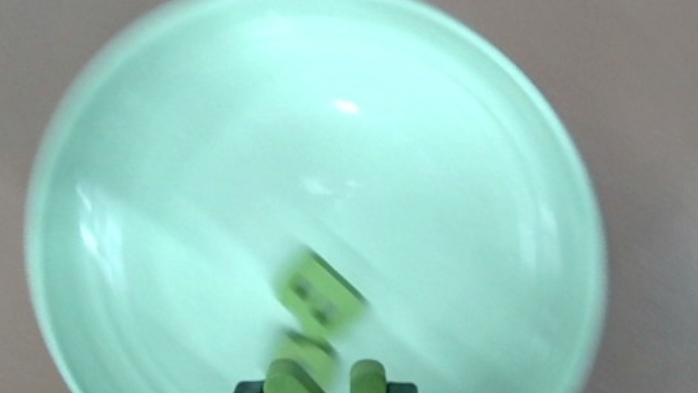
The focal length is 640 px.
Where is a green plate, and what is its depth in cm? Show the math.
Position in the image: (284, 117)
Edges: (28, 210), (601, 236)
Size in the image = sqrt((601 - 28)^2 + (236 - 210)^2) = 574 px
True size: about 19.5 cm
Depth = focal length * true size / size in the image = 640 * 19.5 / 574 = 21.7 cm
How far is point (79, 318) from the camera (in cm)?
23.7
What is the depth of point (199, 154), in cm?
23.2
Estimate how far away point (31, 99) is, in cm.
24.0
